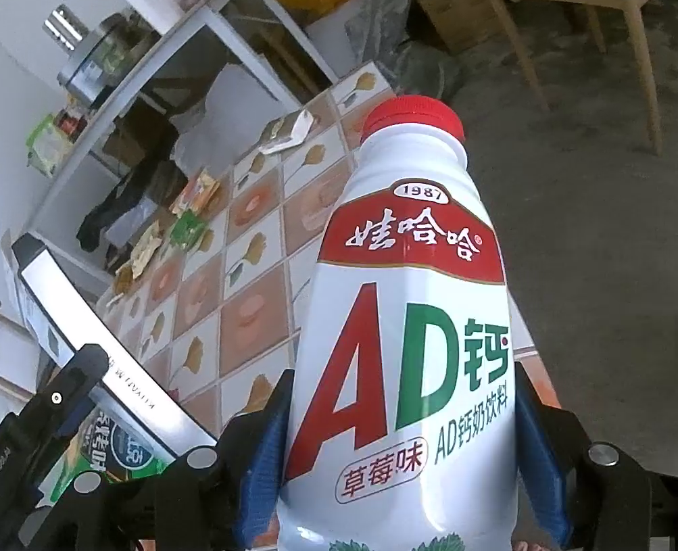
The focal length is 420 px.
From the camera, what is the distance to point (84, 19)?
67.10 inches

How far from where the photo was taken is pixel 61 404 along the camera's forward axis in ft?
0.534

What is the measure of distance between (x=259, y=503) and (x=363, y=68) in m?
0.611

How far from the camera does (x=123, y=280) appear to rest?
0.738 meters

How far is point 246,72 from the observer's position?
58.59 inches

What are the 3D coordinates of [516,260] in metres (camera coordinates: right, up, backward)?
(0.359, 0.031, -0.794)

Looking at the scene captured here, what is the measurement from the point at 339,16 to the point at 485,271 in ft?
5.631

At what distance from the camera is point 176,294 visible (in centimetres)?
55.2

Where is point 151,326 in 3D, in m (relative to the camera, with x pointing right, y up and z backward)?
(-0.275, -0.073, -0.558)

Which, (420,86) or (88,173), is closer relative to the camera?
(420,86)

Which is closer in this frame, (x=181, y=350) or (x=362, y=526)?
(x=362, y=526)

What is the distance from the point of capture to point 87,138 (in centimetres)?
102.9

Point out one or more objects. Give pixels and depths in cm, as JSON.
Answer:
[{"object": "white milk bottle", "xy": [404, 403], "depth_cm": 8.3}]

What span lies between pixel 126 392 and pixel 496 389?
189 mm

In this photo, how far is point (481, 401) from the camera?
8.6 cm

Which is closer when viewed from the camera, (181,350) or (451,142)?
(451,142)

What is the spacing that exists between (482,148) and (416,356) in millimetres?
1064

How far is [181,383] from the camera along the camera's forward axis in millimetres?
431
